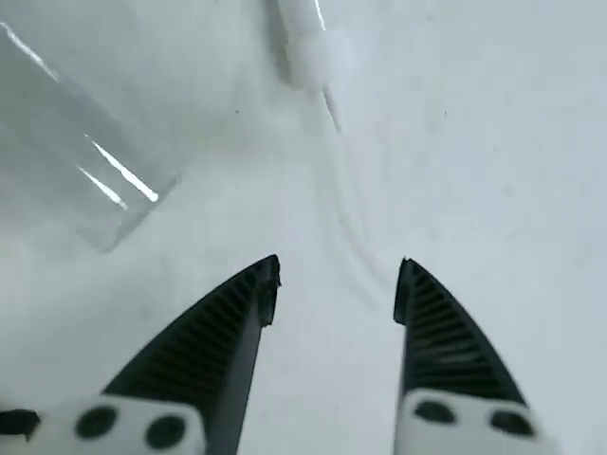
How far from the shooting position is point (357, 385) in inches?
8.60

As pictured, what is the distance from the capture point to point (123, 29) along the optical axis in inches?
6.00

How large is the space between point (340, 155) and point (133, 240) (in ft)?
0.304

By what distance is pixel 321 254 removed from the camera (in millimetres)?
195

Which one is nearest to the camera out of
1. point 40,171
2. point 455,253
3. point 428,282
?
point 428,282

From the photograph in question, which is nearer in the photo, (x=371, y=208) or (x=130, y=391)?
(x=130, y=391)

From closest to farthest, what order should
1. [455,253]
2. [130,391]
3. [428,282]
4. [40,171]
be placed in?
[130,391] → [428,282] → [40,171] → [455,253]

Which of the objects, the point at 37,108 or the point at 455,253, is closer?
the point at 37,108

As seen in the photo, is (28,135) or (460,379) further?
(28,135)

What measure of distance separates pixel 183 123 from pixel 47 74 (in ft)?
0.155

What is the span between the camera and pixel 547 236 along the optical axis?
0.758ft

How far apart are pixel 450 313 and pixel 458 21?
14.1 cm

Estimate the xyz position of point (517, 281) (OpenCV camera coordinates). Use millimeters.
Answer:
(111, 29, 232)

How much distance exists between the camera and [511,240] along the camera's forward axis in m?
0.225

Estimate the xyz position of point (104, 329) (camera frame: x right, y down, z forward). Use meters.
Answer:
(-0.084, 0.041, 0.175)

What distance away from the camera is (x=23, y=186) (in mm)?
154

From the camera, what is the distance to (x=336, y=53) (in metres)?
0.176

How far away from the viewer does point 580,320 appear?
0.253 m

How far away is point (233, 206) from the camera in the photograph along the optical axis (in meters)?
0.179

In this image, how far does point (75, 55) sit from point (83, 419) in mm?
129

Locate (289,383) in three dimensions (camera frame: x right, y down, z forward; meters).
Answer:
(-0.011, 0.075, 0.207)

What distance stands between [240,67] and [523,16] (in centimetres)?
13.2

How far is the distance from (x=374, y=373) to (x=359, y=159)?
110 millimetres
